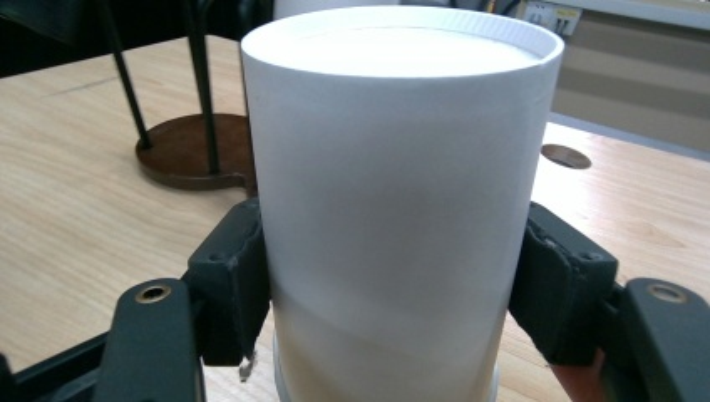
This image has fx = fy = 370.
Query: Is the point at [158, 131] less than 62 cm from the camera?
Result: yes
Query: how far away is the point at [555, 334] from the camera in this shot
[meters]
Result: Estimated at 0.070 m.
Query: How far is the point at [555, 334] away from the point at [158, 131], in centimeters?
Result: I get 31.4 cm.
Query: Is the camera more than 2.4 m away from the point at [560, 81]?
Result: no
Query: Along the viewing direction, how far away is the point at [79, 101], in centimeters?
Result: Roughly 35.3 cm from the viewpoint.
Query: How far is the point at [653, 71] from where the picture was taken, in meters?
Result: 1.196 m, roughly.
